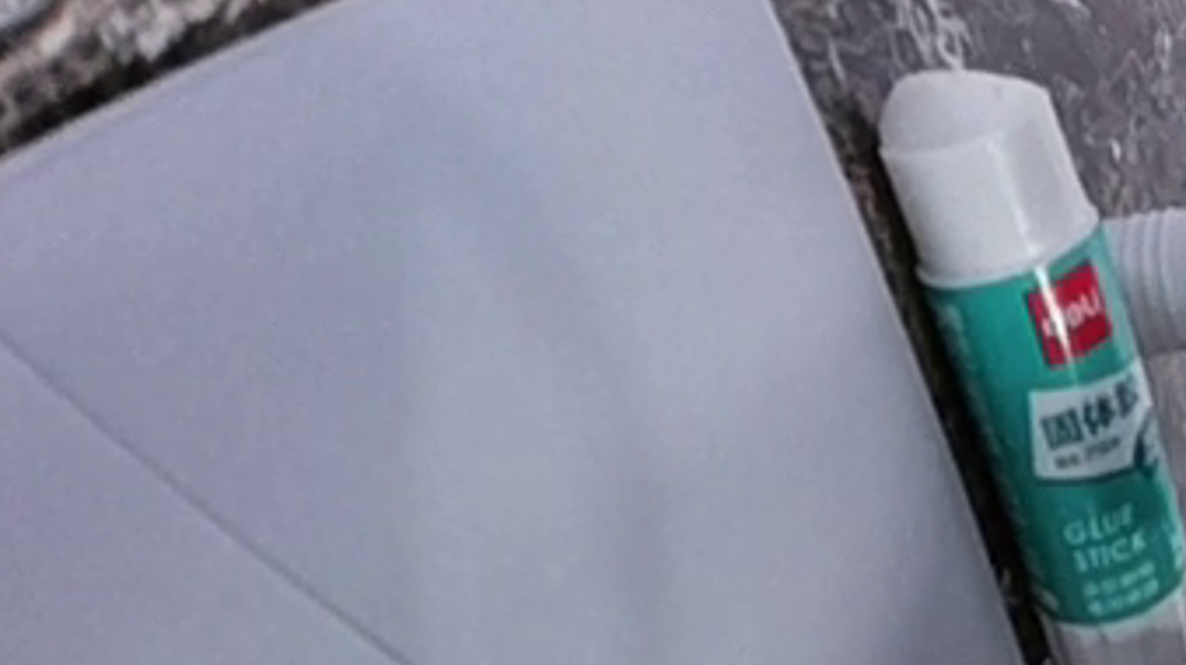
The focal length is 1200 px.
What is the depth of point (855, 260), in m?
0.132
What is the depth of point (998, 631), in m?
0.152
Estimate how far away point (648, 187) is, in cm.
10.6
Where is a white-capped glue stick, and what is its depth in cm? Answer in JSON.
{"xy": [1012, 243], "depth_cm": 12.9}
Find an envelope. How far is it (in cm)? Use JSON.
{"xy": [351, 537], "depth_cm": 8.0}
